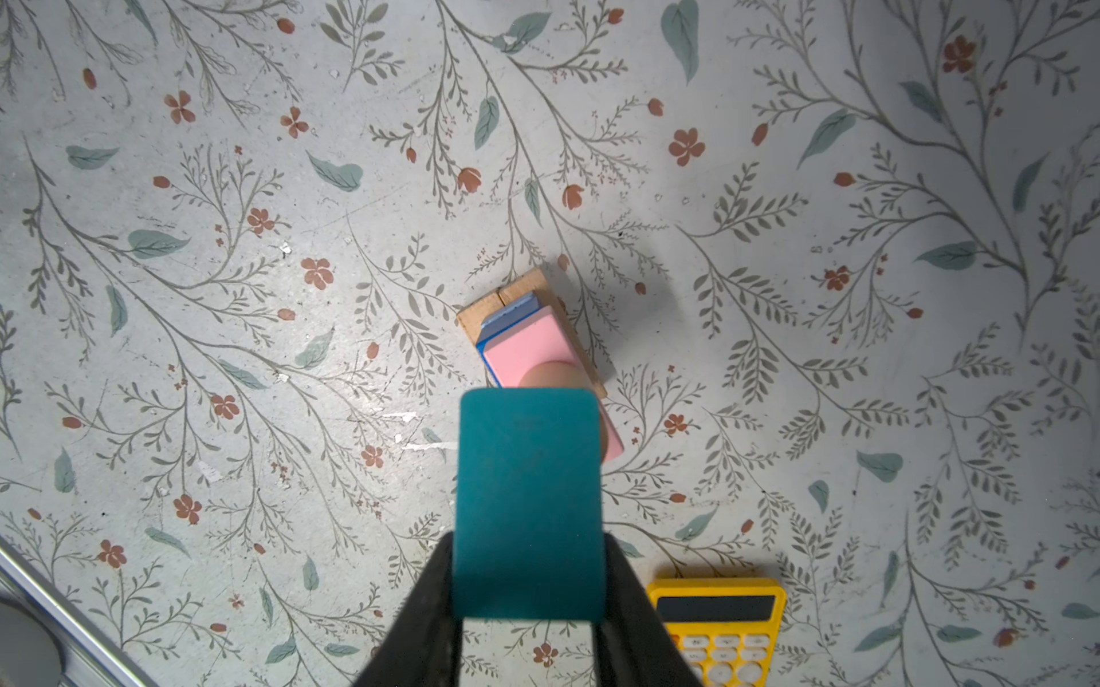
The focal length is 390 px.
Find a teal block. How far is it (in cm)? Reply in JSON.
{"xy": [529, 518], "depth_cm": 7.7}
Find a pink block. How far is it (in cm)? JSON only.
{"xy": [533, 344], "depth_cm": 14.0}
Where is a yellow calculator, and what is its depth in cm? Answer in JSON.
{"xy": [719, 616], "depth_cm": 24.2}
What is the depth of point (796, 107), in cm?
18.9
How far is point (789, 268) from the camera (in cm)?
20.8
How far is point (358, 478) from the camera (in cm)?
23.6
